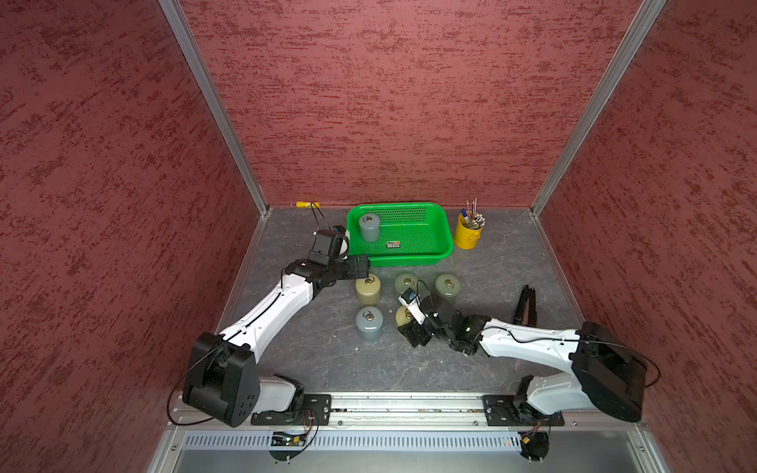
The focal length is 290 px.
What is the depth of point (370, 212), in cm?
111.6
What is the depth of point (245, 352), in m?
0.421
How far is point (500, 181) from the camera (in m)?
1.167
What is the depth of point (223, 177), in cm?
97.6
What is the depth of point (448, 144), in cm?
102.8
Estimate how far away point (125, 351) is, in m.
0.612
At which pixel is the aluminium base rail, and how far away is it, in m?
(385, 423), 0.746 m
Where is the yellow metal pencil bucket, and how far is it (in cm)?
(466, 237), 104.8 cm
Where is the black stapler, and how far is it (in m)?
(526, 315), 0.915 m
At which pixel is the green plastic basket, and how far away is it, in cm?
(412, 234), 114.4 cm
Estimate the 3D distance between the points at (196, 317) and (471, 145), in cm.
105.5
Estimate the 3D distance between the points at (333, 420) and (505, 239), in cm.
85.5
